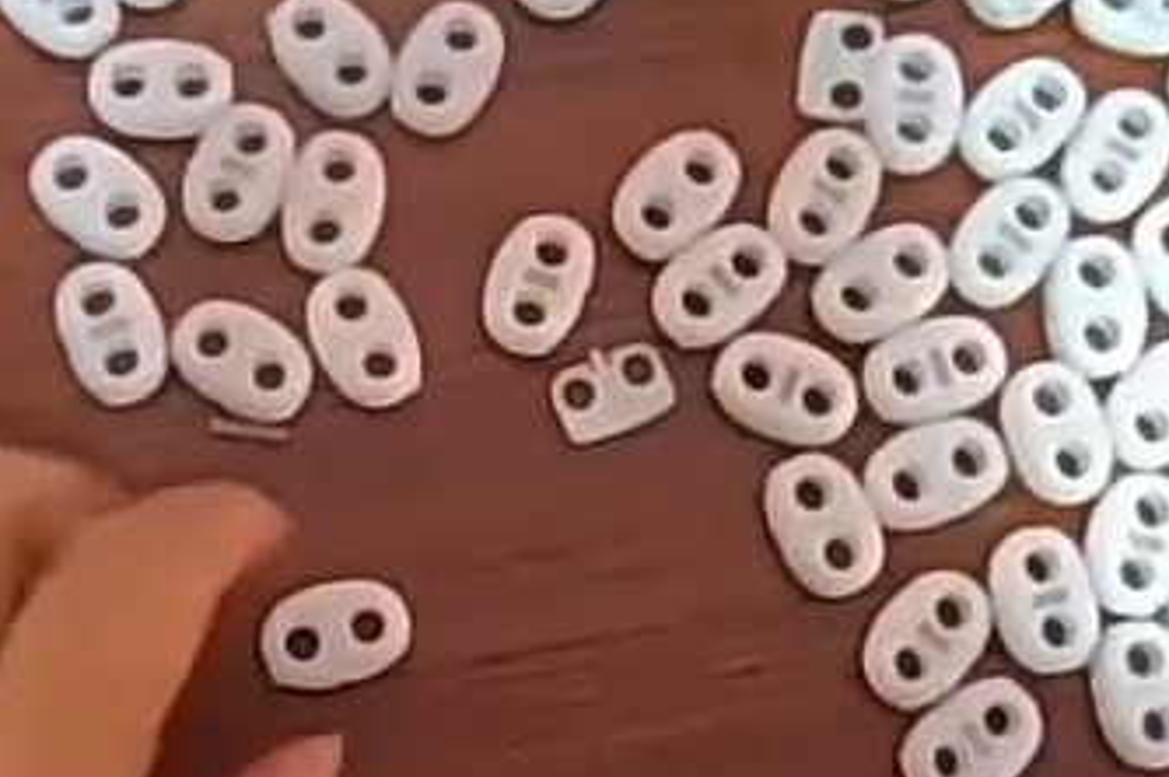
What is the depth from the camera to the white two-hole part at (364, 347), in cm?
32.0
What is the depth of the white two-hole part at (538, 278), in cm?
32.2
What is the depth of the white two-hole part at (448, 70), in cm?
32.7
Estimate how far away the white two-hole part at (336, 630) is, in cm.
31.3
